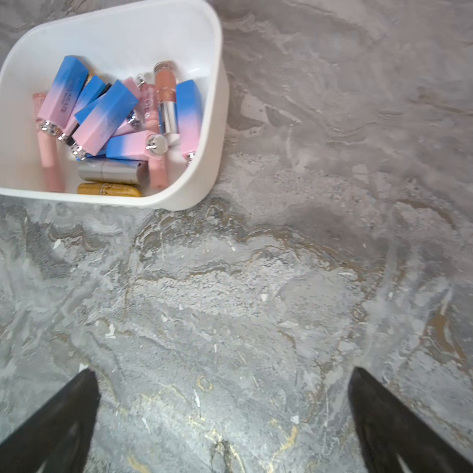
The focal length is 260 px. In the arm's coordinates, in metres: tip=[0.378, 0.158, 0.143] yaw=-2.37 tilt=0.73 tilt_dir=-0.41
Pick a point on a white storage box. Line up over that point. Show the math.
White storage box: pixel (120, 38)
Going straight down, the gripper lands at: (277, 332)
Error right in the picture ≈ -0.143 m
Error up in the picture ≈ 0.266 m
Picture right, in the arm's axes = (cos(yaw), sin(yaw)) = (cos(-2.37), sin(-2.37)) = (-0.717, -0.697)
Picture up, in the arm's axes = (-sin(yaw), cos(yaw)) = (0.697, -0.717)
Move = error right × picture right + error up × picture up = -0.143 × (-0.717, -0.697) + 0.266 × (0.697, -0.717) = (0.288, -0.091) m
New position = tip + move = (0.378, 0.158) + (0.288, -0.091) = (0.666, 0.067) m
Distance to move = √(0.288² + (-0.091)²) = 0.302 m
Already lined up (within 0.02 m)? 0.302 ≥ 0.02, so no
